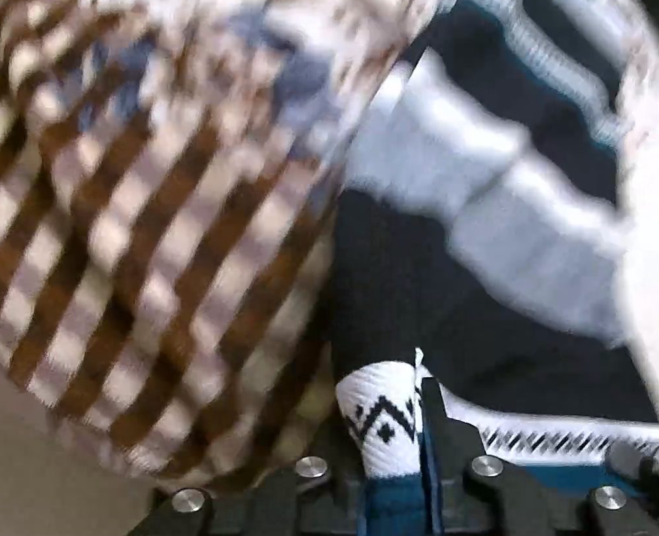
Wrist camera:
The spot at (595, 236) or the spot at (97, 476), farther from camera? -> spot at (97, 476)
The spot at (525, 57) or the spot at (174, 411), farther from camera? -> spot at (525, 57)
the spot at (556, 104) further than 60 cm from cam -> No
